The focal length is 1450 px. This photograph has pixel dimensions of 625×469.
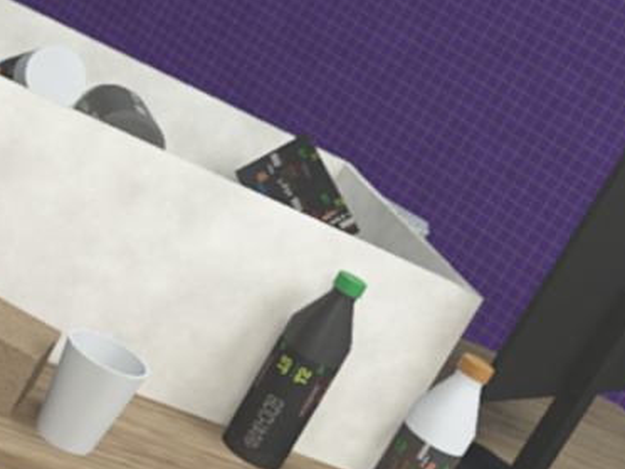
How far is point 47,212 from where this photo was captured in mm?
1253

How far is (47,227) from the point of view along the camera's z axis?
1259 mm

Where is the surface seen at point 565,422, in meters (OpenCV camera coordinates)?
(0.276, 0.206, 1.583)

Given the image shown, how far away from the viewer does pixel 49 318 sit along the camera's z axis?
129.2cm

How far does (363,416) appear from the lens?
56.71 inches

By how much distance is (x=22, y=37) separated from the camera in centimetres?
158.2

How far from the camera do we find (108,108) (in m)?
1.447

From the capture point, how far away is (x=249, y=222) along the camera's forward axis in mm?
1318

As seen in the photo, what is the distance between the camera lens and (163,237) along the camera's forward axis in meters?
1.297

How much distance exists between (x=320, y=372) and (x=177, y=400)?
14.7cm

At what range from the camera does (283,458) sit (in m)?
1.348

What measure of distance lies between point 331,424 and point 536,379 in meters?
0.229

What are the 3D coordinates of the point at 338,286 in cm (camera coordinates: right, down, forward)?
(2.4, 4.8, 132.0)

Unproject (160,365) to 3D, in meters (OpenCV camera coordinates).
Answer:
(-0.142, 0.123, 1.346)
